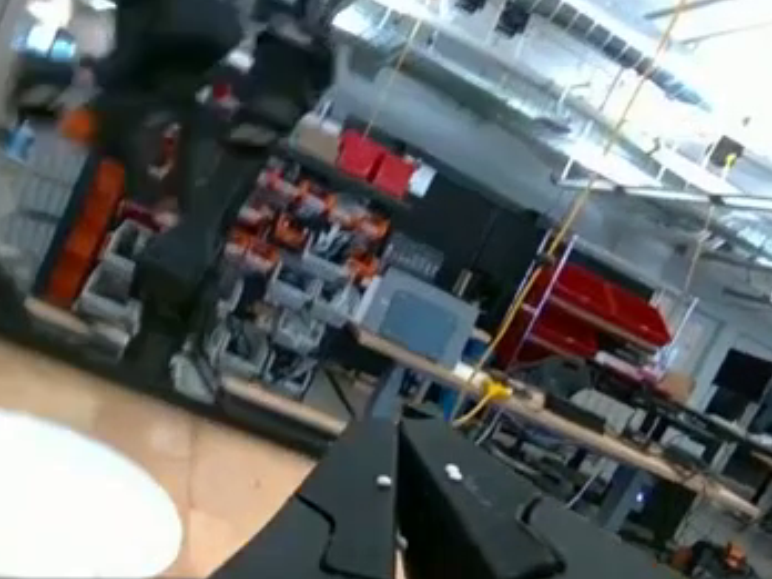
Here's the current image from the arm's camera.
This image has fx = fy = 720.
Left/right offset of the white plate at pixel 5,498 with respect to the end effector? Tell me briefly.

Looks like 0.21 m to the left.

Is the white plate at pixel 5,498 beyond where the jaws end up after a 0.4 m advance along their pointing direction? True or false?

false

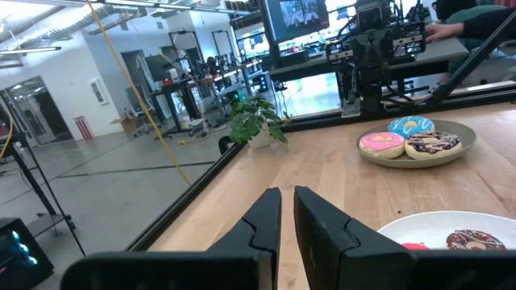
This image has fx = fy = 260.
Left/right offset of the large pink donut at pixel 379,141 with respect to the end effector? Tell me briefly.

Looks like 0.21 m to the right.

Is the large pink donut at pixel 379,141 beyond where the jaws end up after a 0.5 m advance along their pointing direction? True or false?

false

